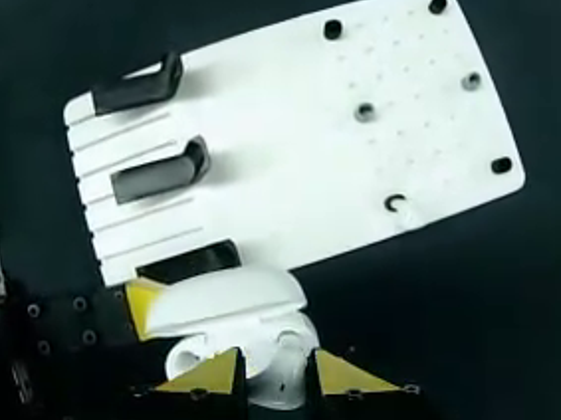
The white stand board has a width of 0.159 m.
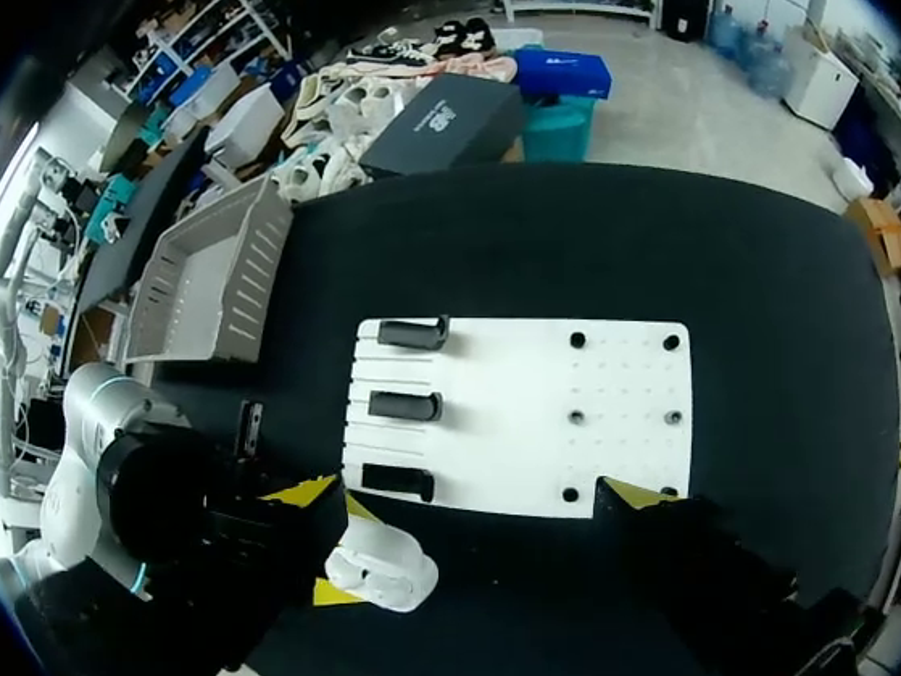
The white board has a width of 0.161 m.
